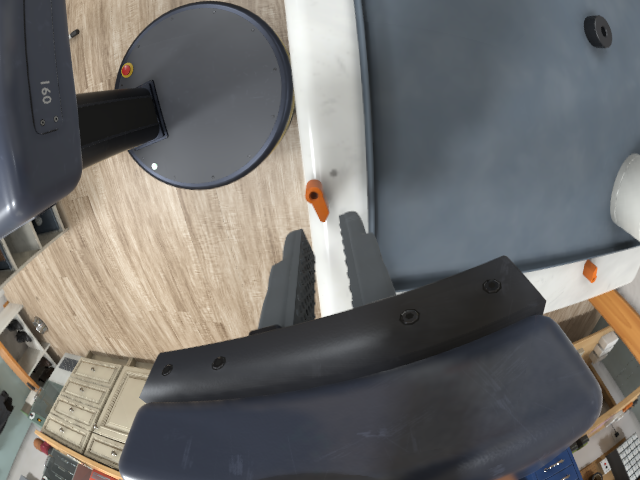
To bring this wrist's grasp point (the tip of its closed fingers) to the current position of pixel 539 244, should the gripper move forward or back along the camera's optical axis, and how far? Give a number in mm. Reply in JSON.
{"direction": "forward", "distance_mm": 46}

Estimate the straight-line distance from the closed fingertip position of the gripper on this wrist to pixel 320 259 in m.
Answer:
0.06

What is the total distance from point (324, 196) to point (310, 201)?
0.01 m

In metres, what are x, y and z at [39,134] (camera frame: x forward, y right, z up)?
(0.106, -0.180, 0.068)

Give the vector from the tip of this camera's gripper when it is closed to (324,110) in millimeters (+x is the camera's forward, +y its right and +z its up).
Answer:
(2, -1, 77)

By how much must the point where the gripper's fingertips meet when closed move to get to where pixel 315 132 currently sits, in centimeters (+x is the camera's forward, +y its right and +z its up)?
(1.0, -0.6, 6.5)

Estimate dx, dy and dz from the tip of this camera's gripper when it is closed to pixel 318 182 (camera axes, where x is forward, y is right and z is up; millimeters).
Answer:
(19, -5, 34)

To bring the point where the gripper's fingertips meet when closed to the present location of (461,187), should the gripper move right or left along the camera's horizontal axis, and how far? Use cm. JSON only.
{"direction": "right", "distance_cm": 9.6}

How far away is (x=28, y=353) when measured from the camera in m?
1.53

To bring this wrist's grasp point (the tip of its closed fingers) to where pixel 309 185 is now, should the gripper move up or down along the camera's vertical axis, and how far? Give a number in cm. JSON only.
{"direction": "up", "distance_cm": 3.2}

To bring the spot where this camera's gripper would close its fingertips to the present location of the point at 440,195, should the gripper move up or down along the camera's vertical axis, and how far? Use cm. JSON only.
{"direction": "up", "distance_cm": 2.9}

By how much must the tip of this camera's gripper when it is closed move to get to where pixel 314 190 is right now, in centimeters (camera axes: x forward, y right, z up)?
(0.9, -0.7, 2.7)

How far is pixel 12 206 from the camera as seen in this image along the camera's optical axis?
9.9 centimetres

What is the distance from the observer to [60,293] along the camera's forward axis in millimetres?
1358

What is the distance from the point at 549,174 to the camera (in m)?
0.17

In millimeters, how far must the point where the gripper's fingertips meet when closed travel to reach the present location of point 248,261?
1119

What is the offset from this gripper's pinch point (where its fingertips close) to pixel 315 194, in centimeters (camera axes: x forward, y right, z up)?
(2.0, -0.6, 2.7)

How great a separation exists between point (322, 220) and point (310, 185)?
0.076 feet

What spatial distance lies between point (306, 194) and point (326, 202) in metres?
0.01

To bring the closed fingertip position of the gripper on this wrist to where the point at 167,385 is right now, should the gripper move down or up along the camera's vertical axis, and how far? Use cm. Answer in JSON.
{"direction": "down", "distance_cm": 4.4}
